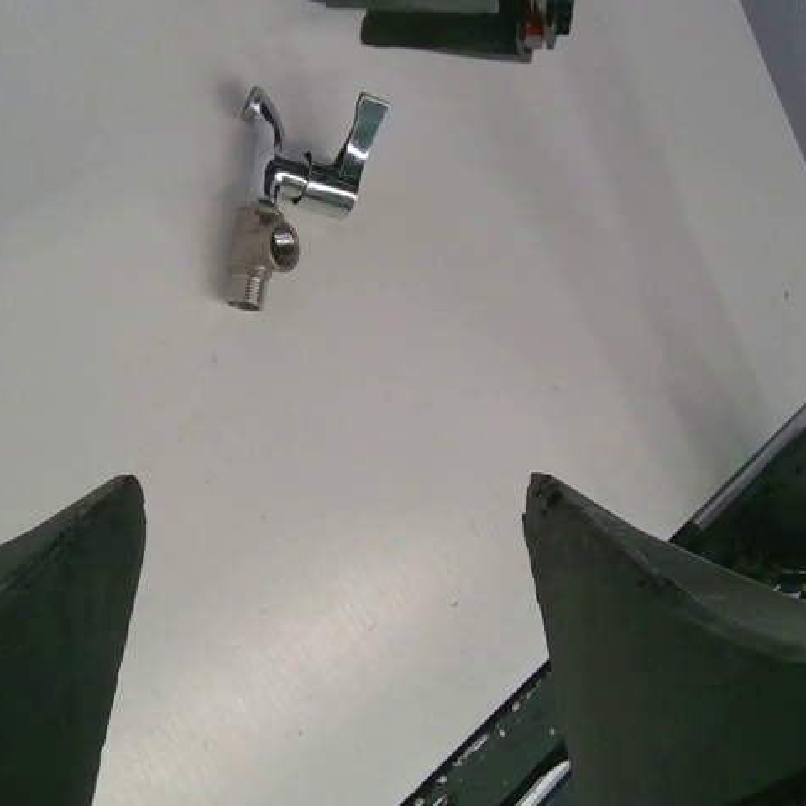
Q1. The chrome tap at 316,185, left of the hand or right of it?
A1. Left.

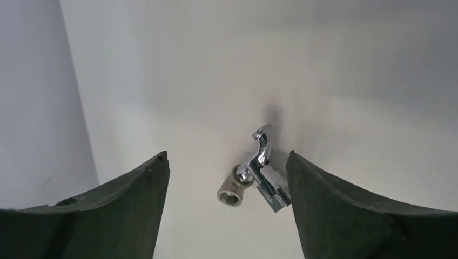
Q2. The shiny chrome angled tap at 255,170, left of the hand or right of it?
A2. Right.

